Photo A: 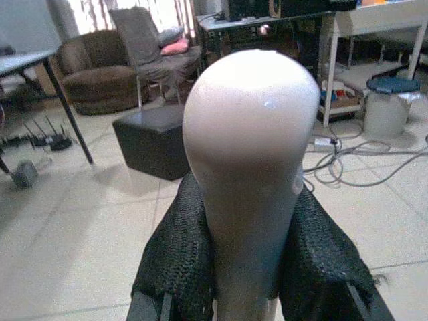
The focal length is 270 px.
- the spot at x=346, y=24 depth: 131 cm.
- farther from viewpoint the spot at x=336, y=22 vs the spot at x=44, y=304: The spot at x=336, y=22.
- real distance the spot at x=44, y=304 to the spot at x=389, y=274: 108 cm.
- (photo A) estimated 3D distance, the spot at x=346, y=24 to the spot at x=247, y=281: 155 cm.
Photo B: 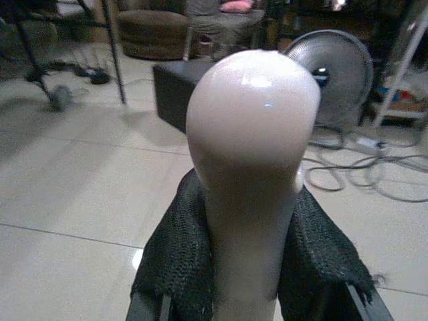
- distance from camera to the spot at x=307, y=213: 7 cm.
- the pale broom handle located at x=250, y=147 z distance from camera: 6 cm.
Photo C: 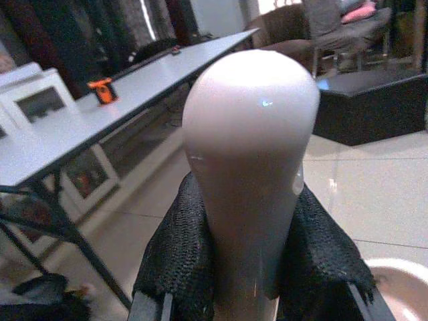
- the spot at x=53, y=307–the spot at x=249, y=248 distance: 103 cm.
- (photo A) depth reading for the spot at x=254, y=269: 6 cm.
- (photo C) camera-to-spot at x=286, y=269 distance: 7 cm.
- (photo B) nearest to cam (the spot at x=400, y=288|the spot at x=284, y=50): The spot at x=400, y=288.
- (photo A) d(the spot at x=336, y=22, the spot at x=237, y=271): 153 cm.
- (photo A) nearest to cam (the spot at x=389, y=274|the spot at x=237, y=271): The spot at x=237, y=271.
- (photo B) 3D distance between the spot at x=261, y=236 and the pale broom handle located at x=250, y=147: 2 cm.
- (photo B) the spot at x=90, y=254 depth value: 80 cm.
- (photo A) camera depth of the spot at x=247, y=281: 7 cm.
